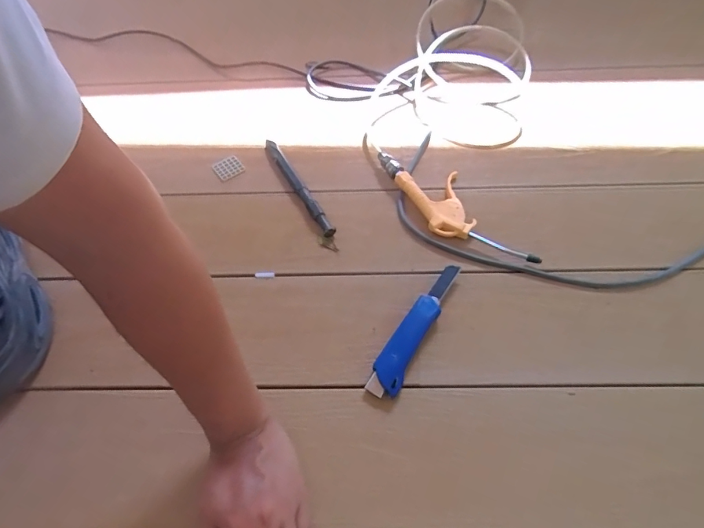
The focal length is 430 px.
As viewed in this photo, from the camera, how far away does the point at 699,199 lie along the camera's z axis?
2.068 feet

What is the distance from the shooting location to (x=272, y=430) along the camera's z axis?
431 mm

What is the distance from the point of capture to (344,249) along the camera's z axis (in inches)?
23.35

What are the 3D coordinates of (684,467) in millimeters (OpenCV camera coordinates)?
(332, 203, 428)

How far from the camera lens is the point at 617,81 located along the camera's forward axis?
791 millimetres

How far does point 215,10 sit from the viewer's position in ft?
4.507

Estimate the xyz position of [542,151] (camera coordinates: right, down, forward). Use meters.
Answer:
(0.302, -0.178, 0.681)

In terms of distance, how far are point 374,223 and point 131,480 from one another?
1.380ft

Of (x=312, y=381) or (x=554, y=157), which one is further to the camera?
(x=554, y=157)

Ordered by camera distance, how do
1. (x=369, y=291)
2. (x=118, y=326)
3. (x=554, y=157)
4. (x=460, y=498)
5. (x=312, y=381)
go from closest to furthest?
(x=118, y=326)
(x=460, y=498)
(x=312, y=381)
(x=369, y=291)
(x=554, y=157)

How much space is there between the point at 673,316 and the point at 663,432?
147mm

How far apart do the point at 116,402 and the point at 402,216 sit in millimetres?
429

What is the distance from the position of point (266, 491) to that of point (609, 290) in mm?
464

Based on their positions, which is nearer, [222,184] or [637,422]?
[637,422]

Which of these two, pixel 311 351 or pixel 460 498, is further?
pixel 311 351

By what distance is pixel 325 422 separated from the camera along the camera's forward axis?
46.4 centimetres

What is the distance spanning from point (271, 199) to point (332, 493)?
0.412m

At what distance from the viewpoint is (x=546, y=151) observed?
684mm

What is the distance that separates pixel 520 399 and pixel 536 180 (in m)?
0.339

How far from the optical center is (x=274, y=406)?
0.472 metres

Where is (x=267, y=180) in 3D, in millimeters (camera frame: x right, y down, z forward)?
(-132, -131, 672)

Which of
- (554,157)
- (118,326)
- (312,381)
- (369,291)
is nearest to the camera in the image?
(118,326)

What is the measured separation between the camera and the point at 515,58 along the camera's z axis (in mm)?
826
